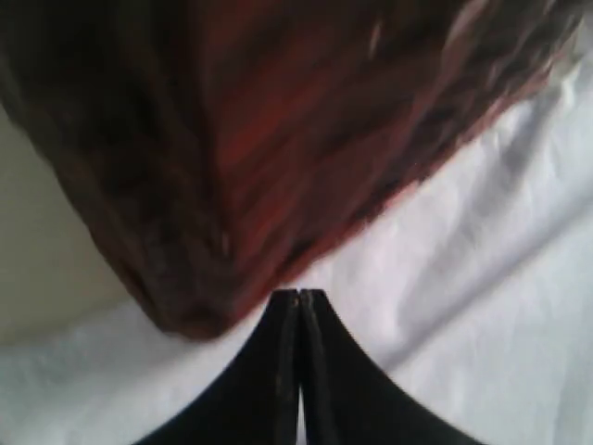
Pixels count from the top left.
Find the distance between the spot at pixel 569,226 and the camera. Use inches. Its depth is about 9.9 in.
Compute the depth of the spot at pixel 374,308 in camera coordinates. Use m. Approximately 0.225 m.
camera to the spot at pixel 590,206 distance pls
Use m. Close to 0.258 m.
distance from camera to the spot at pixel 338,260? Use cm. 23.3 cm or so.
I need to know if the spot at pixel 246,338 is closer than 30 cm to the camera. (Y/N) Y
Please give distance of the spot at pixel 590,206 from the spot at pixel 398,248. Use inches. Estimated: 4.5 in.
